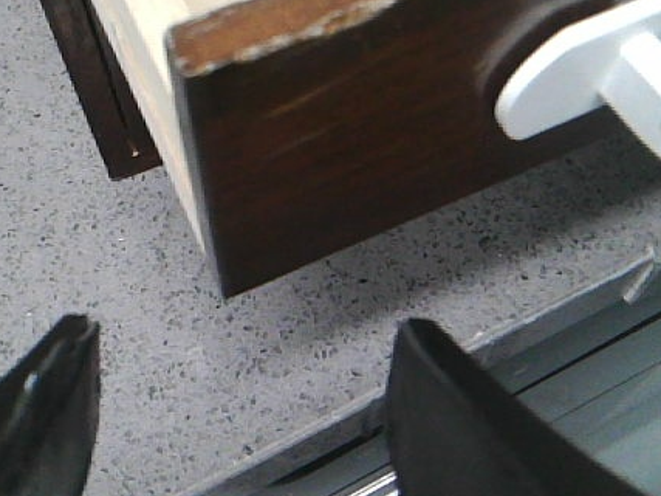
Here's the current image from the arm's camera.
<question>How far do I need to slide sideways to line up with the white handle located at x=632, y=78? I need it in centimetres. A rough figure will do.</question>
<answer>7 centimetres right.</answer>
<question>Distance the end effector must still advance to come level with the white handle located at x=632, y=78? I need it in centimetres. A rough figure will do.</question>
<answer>3 centimetres.</answer>
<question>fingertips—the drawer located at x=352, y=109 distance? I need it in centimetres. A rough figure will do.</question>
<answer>4 centimetres.</answer>
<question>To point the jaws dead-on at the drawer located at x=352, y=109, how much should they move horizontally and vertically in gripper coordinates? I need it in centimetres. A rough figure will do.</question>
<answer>2 centimetres right and 4 centimetres up.</answer>
